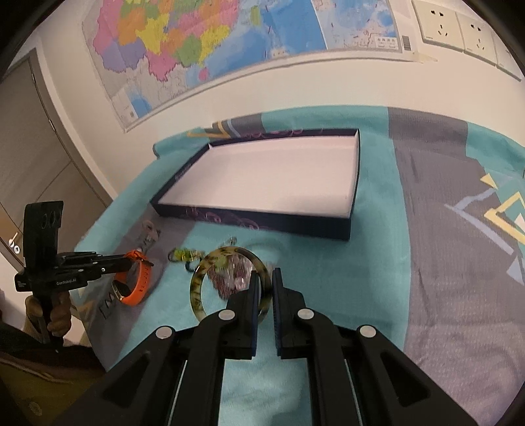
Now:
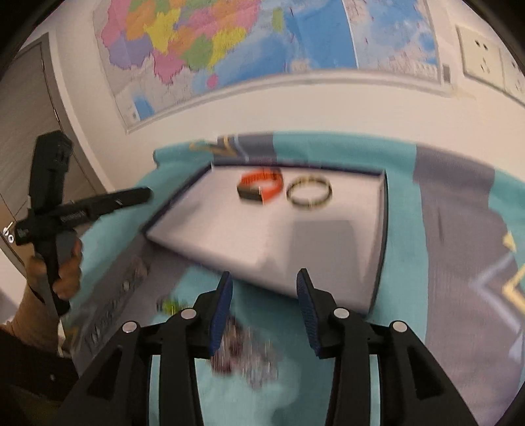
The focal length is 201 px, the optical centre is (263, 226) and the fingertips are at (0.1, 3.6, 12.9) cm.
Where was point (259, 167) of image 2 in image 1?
[250, 141]
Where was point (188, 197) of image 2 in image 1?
[191, 171]
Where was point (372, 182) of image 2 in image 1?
[348, 139]
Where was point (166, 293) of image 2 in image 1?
[176, 246]
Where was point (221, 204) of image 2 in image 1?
[220, 173]
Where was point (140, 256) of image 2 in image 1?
[152, 222]
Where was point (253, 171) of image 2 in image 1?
[245, 144]
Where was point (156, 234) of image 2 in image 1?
[166, 202]
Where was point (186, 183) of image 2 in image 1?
[187, 162]
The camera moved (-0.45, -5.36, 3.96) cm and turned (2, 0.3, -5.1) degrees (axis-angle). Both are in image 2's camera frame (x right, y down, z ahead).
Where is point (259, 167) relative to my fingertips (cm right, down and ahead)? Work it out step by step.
Same point in image 1: (250, 141)
Lens distortion: too large to triangulate
Depth: about 31.2 cm
Right of the camera: about -0.7 cm
Down from the camera: about -9.4 cm
Offset = (right, down, depth) - fingertips = (-0.7, -9.4, 31.2) - (0.1, 3.6, 12.9) = (-0.8, -13.0, 18.3) cm
Between the fingers? no
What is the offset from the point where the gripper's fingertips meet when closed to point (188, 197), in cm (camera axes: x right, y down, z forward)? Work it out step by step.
Same point in image 1: (191, 171)
Lens distortion: too large to triangulate
Depth: about 32.0 cm
Right of the camera: about -12.6 cm
Down from the camera: about -5.0 cm
Offset = (right, down, depth) - fingertips = (-12.6, -5.0, 32.0) - (0.1, 3.6, 12.9) = (-12.7, -8.6, 19.1) cm
Between the fingers? no
